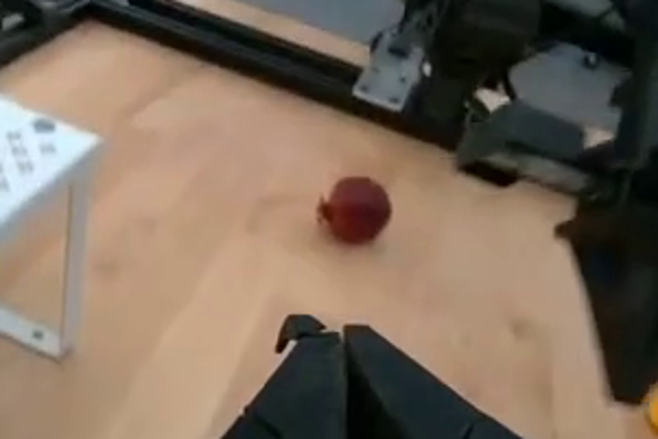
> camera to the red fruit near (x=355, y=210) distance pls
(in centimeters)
50.8 cm
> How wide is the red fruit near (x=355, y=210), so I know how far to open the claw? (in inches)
1.9 in
